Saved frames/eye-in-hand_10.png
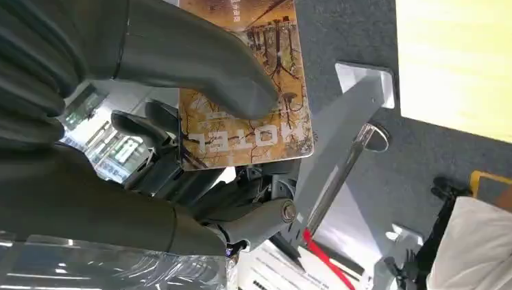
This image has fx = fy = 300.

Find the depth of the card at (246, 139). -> From the look of it, the card at (246, 139) is 11.9 centimetres from the camera.
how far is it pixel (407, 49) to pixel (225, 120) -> The Euclidean distance from pixel (407, 49) to pixel (225, 120) measures 36.8 centimetres.
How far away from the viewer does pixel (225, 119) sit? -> Looking through the camera, pixel (225, 119) is about 12.0 centimetres away.
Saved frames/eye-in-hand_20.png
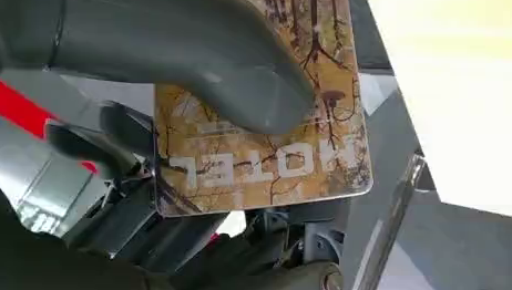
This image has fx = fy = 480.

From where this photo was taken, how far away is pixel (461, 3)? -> The z-distance from the camera to pixel (461, 3) is 28.8 centimetres.
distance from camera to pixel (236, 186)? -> Along the camera's viewing axis, pixel (236, 186) is 12.0 centimetres out.
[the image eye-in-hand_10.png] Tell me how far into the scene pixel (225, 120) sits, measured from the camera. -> Relative to the camera, pixel (225, 120) sits at a depth of 12.0 centimetres.
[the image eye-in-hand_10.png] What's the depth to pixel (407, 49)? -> The scene depth at pixel (407, 49) is 39.1 centimetres.
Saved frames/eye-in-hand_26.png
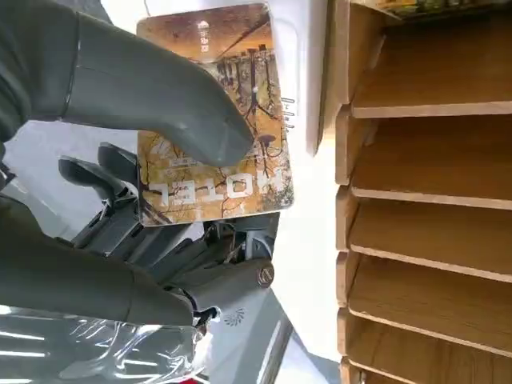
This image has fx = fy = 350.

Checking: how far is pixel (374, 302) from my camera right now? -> The range from the camera to pixel (374, 302) is 12.5 centimetres.
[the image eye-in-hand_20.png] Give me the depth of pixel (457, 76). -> The camera sees pixel (457, 76) at a depth of 34.3 centimetres.
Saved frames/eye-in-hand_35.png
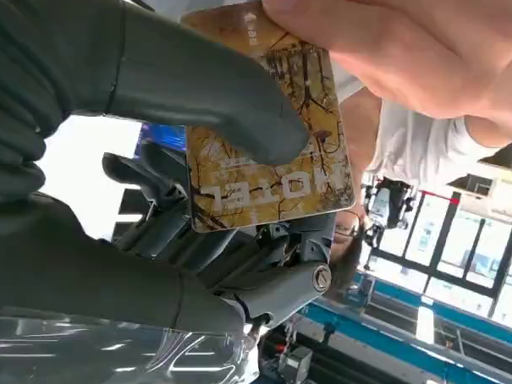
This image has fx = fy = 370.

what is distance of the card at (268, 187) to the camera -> The distance from the camera to the card at (268, 187) comes out to 11.9 centimetres.
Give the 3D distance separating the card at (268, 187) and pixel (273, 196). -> The actual distance between the card at (268, 187) and pixel (273, 196) is close to 0.3 centimetres.
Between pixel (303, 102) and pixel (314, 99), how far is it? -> As the crow flies, pixel (314, 99) to pixel (303, 102) is 0.4 centimetres.
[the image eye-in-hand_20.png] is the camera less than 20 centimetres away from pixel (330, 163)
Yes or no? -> Yes
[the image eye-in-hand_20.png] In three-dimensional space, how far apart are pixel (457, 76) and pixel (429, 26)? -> The Euclidean distance from pixel (457, 76) to pixel (429, 26) measures 5.1 centimetres.
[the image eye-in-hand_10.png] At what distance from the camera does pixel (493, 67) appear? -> Looking through the camera, pixel (493, 67) is about 34.2 centimetres away.
